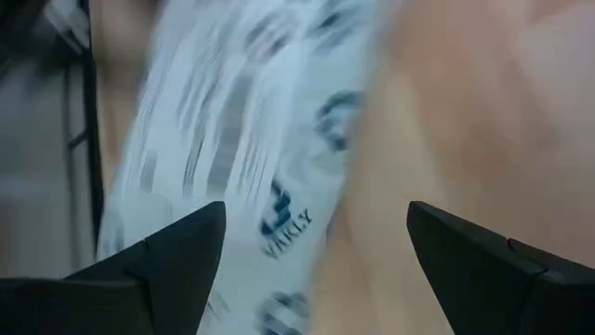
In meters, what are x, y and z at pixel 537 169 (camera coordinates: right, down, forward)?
(0.092, 0.001, 0.114)

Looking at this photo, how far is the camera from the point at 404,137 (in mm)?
140

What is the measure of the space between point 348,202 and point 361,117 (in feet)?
0.140

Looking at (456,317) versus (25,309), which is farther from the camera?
(456,317)

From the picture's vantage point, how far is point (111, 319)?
48 millimetres

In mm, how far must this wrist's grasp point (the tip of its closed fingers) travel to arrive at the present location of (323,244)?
48

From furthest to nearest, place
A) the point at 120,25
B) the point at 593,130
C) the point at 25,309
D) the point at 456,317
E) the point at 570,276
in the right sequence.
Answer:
the point at 120,25 → the point at 593,130 → the point at 456,317 → the point at 570,276 → the point at 25,309

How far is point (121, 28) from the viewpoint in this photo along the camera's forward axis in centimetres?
27.2

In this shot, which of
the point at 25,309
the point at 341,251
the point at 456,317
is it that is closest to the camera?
the point at 25,309

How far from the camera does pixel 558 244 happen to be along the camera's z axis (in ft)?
0.358

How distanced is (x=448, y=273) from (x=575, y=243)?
0.061 meters

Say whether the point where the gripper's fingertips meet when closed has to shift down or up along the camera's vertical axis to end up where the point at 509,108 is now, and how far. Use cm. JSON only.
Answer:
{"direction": "up", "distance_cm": 4.3}

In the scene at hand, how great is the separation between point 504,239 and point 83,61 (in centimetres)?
36.8

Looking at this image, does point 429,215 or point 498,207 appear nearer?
point 429,215

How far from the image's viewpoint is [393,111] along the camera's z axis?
0.144 metres

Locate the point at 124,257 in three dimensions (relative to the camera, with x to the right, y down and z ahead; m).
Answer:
(-0.037, 0.019, 0.064)

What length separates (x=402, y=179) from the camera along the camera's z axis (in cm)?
13.8

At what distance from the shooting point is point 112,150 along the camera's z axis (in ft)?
0.835

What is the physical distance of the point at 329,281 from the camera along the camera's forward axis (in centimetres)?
15.0

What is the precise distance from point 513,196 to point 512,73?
0.164 feet

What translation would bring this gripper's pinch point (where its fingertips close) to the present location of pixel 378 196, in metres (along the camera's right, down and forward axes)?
(0.028, -0.005, 0.034)

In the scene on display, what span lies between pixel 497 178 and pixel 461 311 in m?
0.065

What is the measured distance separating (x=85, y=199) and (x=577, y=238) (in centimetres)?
33.0

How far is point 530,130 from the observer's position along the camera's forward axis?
0.383ft

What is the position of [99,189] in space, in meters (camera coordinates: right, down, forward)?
(-0.167, 0.018, 0.255)

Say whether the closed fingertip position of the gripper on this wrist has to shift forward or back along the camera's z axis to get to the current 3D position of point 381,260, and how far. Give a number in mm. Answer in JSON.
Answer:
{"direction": "forward", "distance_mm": 30}
